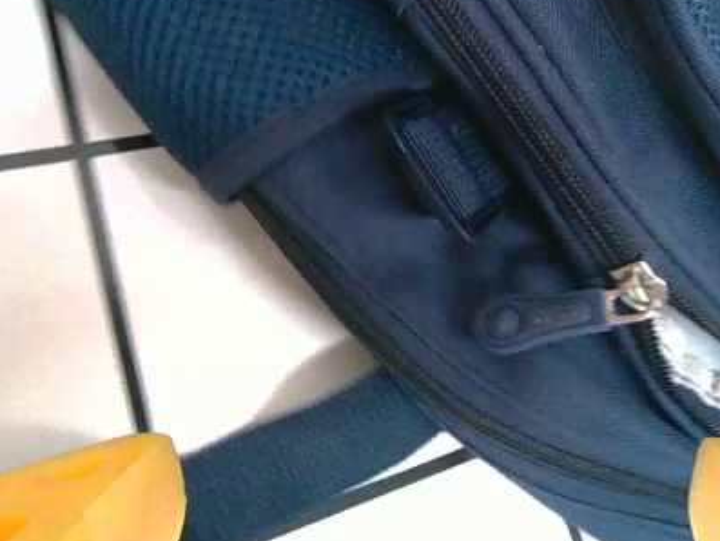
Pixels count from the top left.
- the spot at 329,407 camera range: 18.0 cm
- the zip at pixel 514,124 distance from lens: 13.6 cm
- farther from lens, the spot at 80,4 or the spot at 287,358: the spot at 287,358
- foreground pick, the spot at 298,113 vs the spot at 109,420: the spot at 298,113
